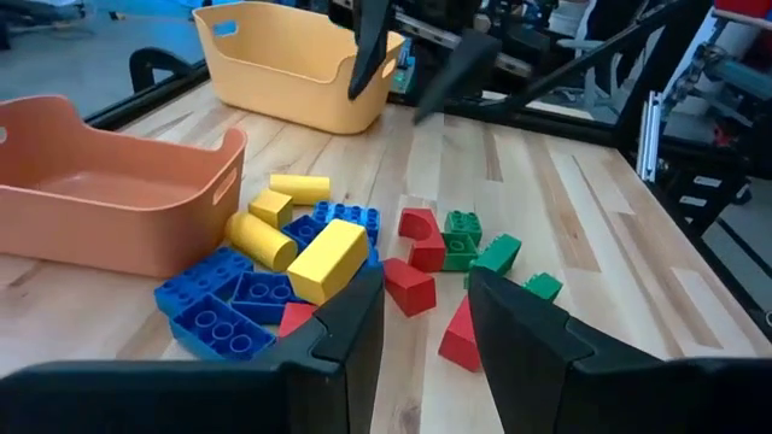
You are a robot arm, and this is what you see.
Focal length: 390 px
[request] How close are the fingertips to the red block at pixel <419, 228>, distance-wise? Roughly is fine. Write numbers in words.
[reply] Eleven inches.
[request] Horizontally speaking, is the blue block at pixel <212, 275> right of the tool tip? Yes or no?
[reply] No.
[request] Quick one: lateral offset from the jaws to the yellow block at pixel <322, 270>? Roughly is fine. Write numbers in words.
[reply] Left by two inches.
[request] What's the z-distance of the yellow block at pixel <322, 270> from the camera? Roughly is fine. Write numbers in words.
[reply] Ten inches.
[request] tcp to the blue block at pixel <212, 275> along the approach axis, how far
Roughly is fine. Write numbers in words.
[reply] Six inches.
